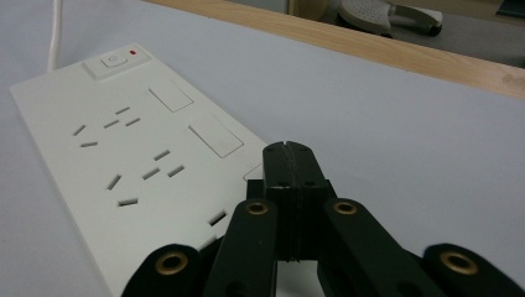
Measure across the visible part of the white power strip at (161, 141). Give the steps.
Real size ≈ 8.2 cm
Edge pixels: (61, 193), (221, 111)
Size in pixels = √((221 - 61)² + (193 - 111)²) = 180 px
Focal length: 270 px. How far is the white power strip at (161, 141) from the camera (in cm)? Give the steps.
Depth = focal length × real size / size in pixels = 270 × 8.2 / 180 = 12.3 cm
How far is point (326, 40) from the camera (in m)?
0.296
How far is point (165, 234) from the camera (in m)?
0.101
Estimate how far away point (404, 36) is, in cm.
157.4
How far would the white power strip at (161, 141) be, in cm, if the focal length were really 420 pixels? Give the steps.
Depth = focal length × real size / size in pixels = 420 × 8.2 / 180 = 19.1 cm
